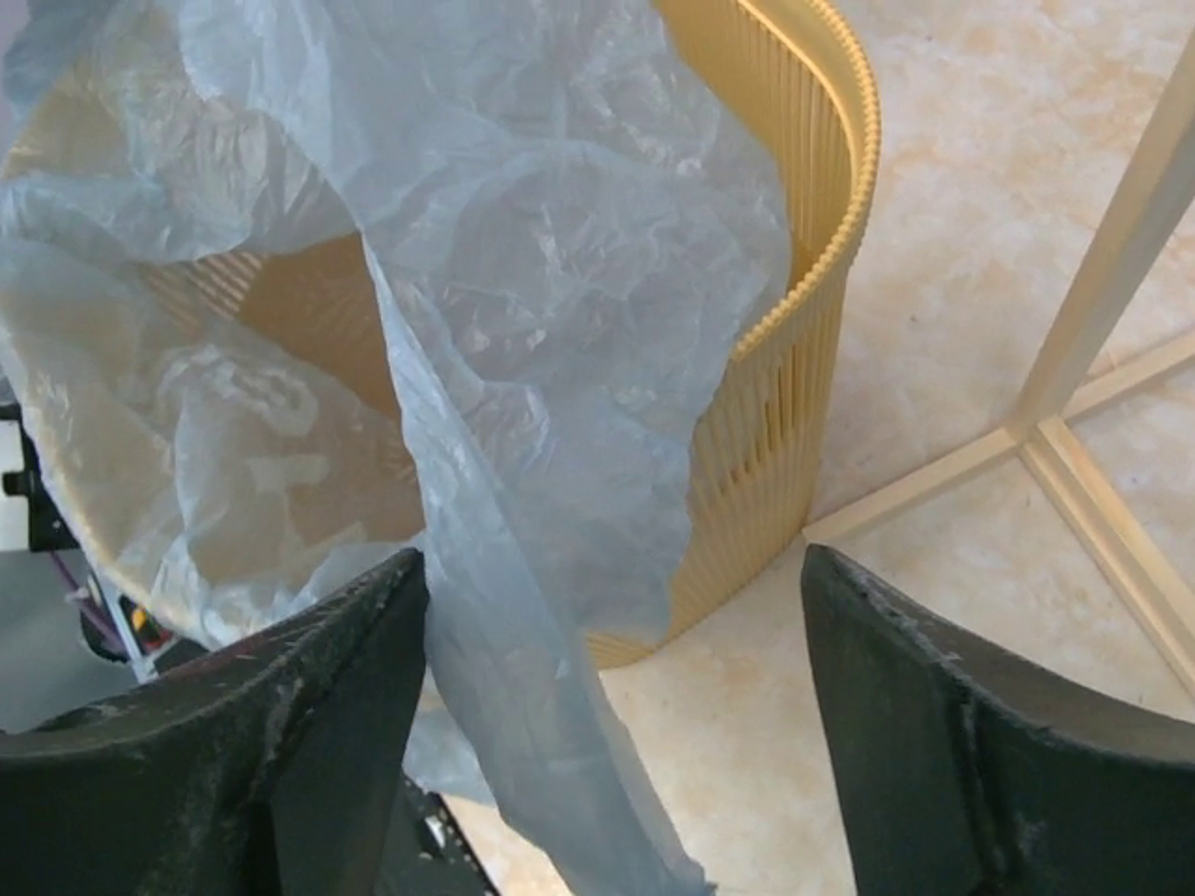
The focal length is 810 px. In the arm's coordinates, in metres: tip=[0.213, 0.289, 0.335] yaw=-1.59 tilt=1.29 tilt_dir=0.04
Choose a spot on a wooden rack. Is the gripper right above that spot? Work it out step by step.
Wooden rack: at (1124, 247)
Going straight down, the gripper lands at: (632, 584)
Error right in the picture ≈ 0.151 m
Error up in the picture ≈ 0.130 m
Picture right, in the arm's axes = (cos(yaw), sin(yaw)) = (cos(-1.59), sin(-1.59)) = (-0.019, -1.000)
Picture up, in the arm's axes = (-sin(yaw), cos(yaw)) = (1.000, -0.019)
Move = error right * picture right + error up * picture up = 0.151 * (-0.019, -1.000) + 0.130 * (1.000, -0.019) = (0.127, -0.153) m
New position = tip + move = (0.213, 0.289) + (0.127, -0.153) = (0.340, 0.136) m
Length of the move = sqrt(0.127^2 + (-0.153)^2) = 0.199 m
Lined up (within 0.02 m)? 0.199 >= 0.02, so no
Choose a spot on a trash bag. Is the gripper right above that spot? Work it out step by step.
Trash bag: at (290, 476)
Going straight down, the gripper lands at: (632, 584)
Error right in the picture ≈ -0.125 m
Error up in the picture ≈ 0.058 m
Picture right, in the arm's axes = (cos(yaw), sin(yaw)) = (cos(-1.59), sin(-1.59)) = (-0.019, -1.000)
Picture up, in the arm's axes = (-sin(yaw), cos(yaw)) = (1.000, -0.019)
Move = error right * picture right + error up * picture up = -0.125 * (-0.019, -1.000) + 0.058 * (1.000, -0.019) = (0.060, 0.124) m
New position = tip + move = (0.213, 0.289) + (0.060, 0.124) = (0.273, 0.413) m
Length of the move = sqrt(0.060^2 + 0.124^2) = 0.138 m
Lined up (within 0.02 m)? 0.138 >= 0.02, so no
